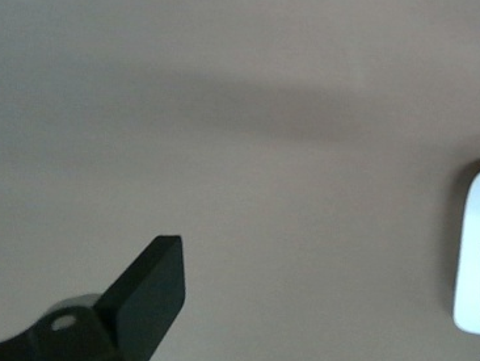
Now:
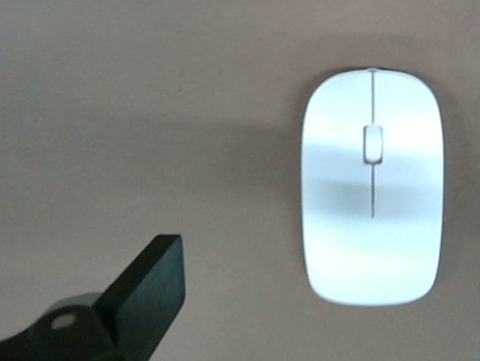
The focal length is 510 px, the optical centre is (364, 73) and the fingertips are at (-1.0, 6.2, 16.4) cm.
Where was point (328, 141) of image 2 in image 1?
out of view
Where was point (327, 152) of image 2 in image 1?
out of view
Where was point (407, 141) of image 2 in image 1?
out of view
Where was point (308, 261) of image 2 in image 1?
[458, 305]
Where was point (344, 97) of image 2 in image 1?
out of view
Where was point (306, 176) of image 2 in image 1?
[464, 243]
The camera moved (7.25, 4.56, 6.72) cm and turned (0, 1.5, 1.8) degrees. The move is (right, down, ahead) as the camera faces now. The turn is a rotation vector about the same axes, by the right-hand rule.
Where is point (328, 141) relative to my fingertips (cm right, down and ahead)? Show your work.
Same point in image 1: out of view, so can't triangulate
Depth by eye ≈ 19.7 cm
Right of the camera = (x − centre x) × depth ÷ focal length = (328 − 364) × 19.7 ÷ 510 = -1.4 cm
Down from the camera = (y − centre y) × depth ÷ focal length = (141 − 73) × 19.7 ÷ 510 = 2.6 cm
Offset = (right, down, depth) − fingertips = (-1.4, 2.6, 19.7) − (-1.0, 6.2, 16.4) = (-0.4, -3.6, 3.3) cm
Between the fingers? no
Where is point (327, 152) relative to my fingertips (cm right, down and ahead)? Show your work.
Same point in image 1: out of view, so can't triangulate
Depth by eye ≈ 19.7 cm
Right of the camera = (x − centre x) × depth ÷ focal length = (327 − 364) × 19.7 ÷ 510 = -1.4 cm
Down from the camera = (y − centre y) × depth ÷ focal length = (152 − 73) × 19.7 ÷ 510 = 3.1 cm
Offset = (right, down, depth) − fingertips = (-1.4, 3.1, 19.7) − (-1.0, 6.2, 16.4) = (-0.4, -3.1, 3.3) cm
Between the fingers? no
